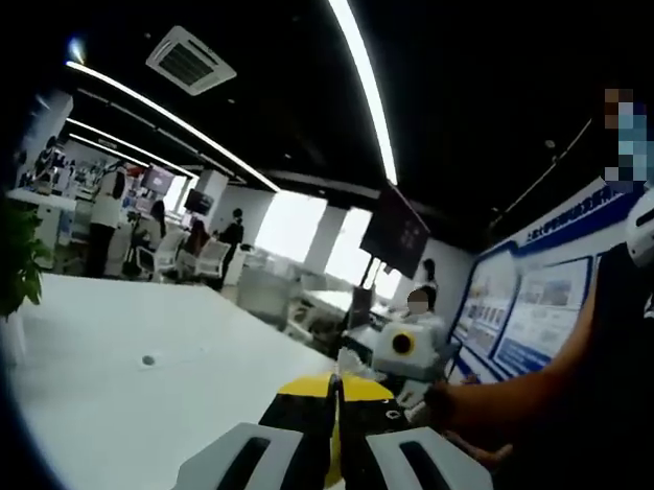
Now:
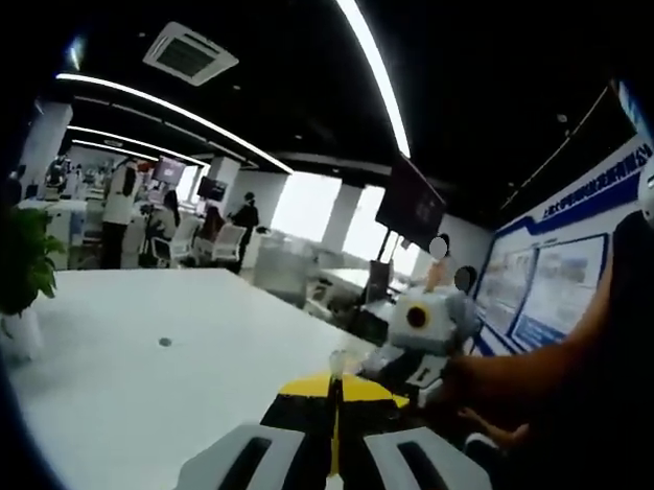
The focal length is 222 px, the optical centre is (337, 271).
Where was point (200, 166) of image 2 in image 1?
[188, 177]
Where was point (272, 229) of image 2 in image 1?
[255, 247]
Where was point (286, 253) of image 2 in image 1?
[269, 273]
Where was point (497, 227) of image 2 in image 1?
[480, 251]
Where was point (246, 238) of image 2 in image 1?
[229, 255]
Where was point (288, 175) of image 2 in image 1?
[275, 193]
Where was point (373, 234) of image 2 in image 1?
[356, 260]
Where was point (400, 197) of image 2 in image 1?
[385, 224]
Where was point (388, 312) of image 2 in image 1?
[371, 339]
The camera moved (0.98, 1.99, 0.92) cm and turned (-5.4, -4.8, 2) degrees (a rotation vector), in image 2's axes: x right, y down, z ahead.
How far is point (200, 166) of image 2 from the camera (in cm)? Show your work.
Match in image 1: (188, 177)
Lens distortion: too large to triangulate
Depth ~ 504.9 cm
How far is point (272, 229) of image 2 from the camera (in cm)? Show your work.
Match in image 1: (255, 247)
Lens distortion: small
Corrected for the turn = (255, 247) rotated by (5.4, 4.8, -2) degrees = (273, 229)
Disparity in x = 273 - 272 = 1 px, too small to triangulate
Depth ~ 534.6 cm
